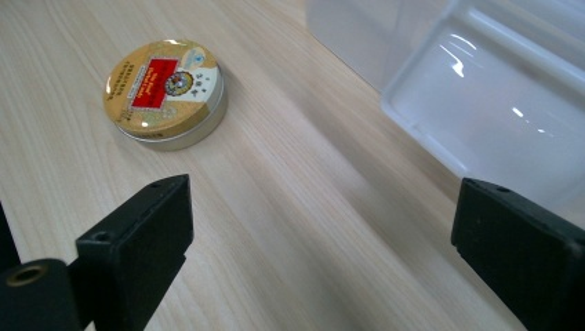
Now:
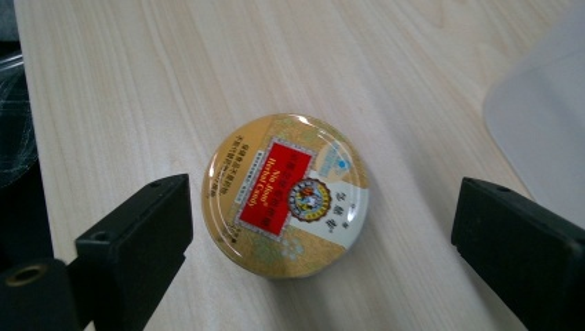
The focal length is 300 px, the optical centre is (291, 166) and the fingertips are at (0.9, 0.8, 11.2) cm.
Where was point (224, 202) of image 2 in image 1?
[119, 99]
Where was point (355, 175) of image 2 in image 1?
[208, 62]
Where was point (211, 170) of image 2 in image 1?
[108, 87]
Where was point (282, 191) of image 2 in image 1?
[160, 83]
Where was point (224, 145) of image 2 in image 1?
[116, 69]
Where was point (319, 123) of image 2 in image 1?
[181, 41]
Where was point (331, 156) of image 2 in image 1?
[191, 56]
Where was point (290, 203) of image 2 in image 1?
[166, 88]
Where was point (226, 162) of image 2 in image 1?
[119, 77]
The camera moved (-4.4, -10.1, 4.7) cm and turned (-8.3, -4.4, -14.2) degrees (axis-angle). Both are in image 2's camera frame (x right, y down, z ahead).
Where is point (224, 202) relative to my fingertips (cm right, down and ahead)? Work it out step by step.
Same point in image 1: (119, 99)
Lens distortion: small
Corrected for the turn = (119, 99) rotated by (8.3, 4.4, 14.2) degrees = (167, 17)
Disparity in y = 17 - 202 = -185 px
Pixels from centre = 17 - 166 = -149 px
Depth = (focal length * move down - pixels from centre * move ahead) / disparity = (300 * (-10.1) - (-149) * 4.7) / (-185) = (-3030 - (-700.3)) / (-185) = -2329.7 / (-185) = 12.6 cm
Right of the camera = (x - centre x) * depth / focal length = (224 - 291) * 12.6 / 300 = -2.8 cm
Down from the camera = (y - centre y) * depth / focal length = (202 - 166) * 12.6 / 300 = 1.5 cm
From the fingertips = (right, down, depth) - fingertips = (-2.8, 1.5, 12.6) - (0.9, 0.8, 11.2) = (-3.7, 0.7, 1.4) cm
If I closed now, would that point be between the fingertips? maybe
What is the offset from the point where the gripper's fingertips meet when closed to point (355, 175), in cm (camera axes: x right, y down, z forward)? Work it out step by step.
Same point in image 1: (208, 62)
Lens distortion: small
Corrected for the turn = (208, 62) rotated by (8.3, 4.4, 14.2) degrees = (262, -3)
Disparity in y = -3 - 175 = -178 px
Pixels from centre = -3 - 166 = -169 px
Depth = (focal length * move down - pixels from centre * move ahead) / disparity = (300 * (-10.1) - (-169) * 4.7) / (-178) = (-3030 - (-794.3)) / (-178) = -2235.7 / (-178) = 12.6 cm
Right of the camera = (x - centre x) * depth / focal length = (355 - 291) * 12.6 / 300 = 2.7 cm
Down from the camera = (y - centre y) * depth / focal length = (175 - 166) * 12.6 / 300 = 0.4 cm
From the fingertips = (right, down, depth) - fingertips = (2.7, 0.4, 12.6) - (0.9, 0.8, 11.2) = (1.8, -0.4, 1.4) cm
If I closed now, would that point be between the fingertips? maybe
